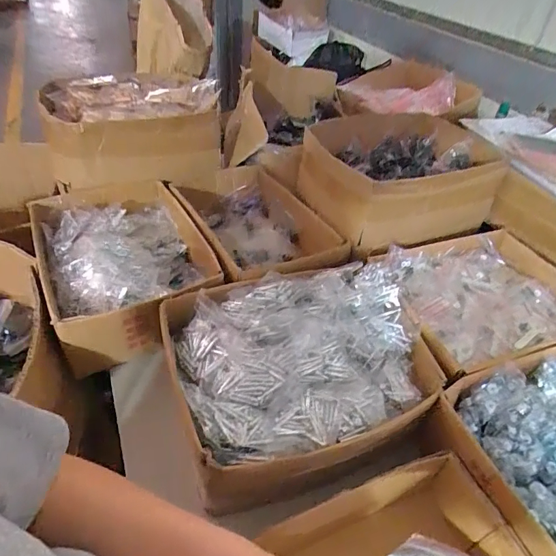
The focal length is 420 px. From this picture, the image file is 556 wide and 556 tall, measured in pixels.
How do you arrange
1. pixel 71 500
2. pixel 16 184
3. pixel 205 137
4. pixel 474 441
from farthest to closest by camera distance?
pixel 16 184 > pixel 205 137 > pixel 474 441 > pixel 71 500

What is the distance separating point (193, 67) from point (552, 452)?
5.527ft

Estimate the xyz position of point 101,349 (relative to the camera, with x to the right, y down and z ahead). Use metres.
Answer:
(-0.252, 0.101, 0.594)

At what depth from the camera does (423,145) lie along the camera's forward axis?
0.889 meters

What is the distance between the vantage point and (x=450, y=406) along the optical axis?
493mm

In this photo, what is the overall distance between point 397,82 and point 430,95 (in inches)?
5.85

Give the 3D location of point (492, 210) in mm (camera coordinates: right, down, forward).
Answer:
(423, -133, 821)

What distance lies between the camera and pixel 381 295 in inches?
24.02

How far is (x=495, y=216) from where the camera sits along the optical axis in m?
0.823

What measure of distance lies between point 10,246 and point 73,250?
0.354 ft

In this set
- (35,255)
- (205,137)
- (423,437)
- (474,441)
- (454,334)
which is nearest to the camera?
(474,441)

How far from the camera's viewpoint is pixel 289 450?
444mm

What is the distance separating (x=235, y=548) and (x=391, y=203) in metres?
0.557

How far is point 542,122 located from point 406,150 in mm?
320

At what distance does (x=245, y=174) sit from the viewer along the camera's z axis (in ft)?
2.934

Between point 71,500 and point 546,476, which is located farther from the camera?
point 546,476

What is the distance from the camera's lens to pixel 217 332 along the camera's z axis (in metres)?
0.558

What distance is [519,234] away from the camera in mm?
812

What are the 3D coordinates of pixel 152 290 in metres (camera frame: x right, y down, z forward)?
(-0.195, 0.020, 0.649)

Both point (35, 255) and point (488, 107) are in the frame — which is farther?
point (488, 107)

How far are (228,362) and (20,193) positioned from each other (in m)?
0.828

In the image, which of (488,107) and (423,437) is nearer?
(423,437)

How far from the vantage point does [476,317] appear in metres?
0.648
